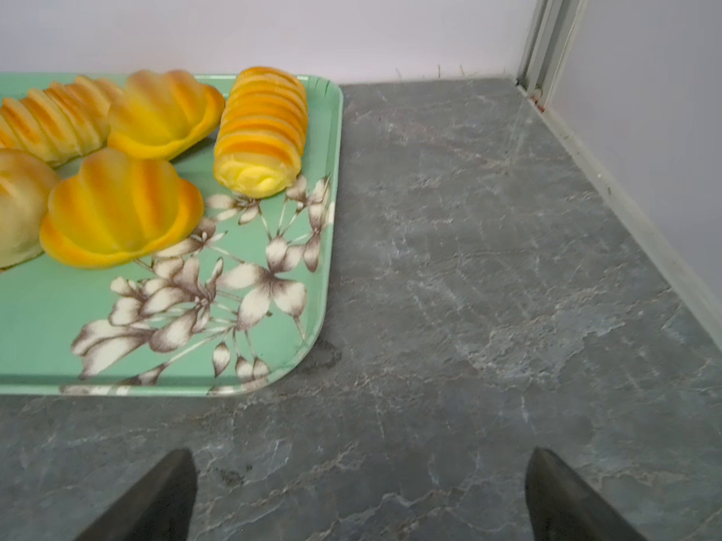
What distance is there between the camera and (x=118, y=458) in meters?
0.18

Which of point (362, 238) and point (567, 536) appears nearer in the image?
point (567, 536)

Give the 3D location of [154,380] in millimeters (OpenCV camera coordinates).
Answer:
(-105, 52, 201)

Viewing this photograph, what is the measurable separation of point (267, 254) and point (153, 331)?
7.7 cm

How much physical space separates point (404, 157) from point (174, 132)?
0.594 ft

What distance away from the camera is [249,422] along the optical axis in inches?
7.58

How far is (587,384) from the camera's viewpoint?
0.676 ft

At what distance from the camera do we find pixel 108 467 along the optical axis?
0.18m

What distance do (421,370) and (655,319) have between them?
0.469 feet

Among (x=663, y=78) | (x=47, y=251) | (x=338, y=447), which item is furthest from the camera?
(x=663, y=78)

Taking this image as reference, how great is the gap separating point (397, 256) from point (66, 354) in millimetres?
195

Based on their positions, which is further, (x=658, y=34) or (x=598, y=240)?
(x=658, y=34)

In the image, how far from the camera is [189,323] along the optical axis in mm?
221

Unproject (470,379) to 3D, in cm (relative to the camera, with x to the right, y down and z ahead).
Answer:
(5.8, 5.3, 20.7)

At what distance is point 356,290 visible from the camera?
241 mm

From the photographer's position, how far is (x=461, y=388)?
0.668ft

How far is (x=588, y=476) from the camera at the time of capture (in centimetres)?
17.9

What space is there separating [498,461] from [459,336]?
0.202ft

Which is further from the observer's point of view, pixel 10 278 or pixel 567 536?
pixel 10 278

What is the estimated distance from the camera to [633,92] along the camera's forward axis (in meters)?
0.33

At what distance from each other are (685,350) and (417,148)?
8.86 inches

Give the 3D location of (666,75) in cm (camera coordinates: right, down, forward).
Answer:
(23.4, -14.1, 29.2)

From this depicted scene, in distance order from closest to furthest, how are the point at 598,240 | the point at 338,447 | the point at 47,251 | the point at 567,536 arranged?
the point at 567,536, the point at 338,447, the point at 47,251, the point at 598,240
